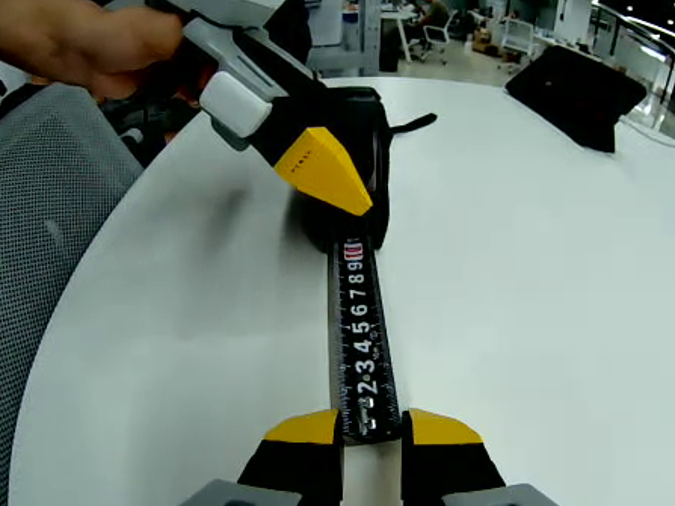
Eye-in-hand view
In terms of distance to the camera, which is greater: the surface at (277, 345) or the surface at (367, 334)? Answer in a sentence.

I'd go with the surface at (277, 345).

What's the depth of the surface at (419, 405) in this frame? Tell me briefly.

0.129 meters from the camera.

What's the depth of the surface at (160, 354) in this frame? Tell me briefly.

Roughly 0.152 meters from the viewpoint.

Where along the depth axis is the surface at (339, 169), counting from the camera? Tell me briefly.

0.148 meters from the camera.

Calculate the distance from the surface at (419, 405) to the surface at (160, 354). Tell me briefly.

Best guess: 0.138 meters.

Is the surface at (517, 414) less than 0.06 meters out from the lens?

no

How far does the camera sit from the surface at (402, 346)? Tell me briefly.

Roughly 0.152 meters.

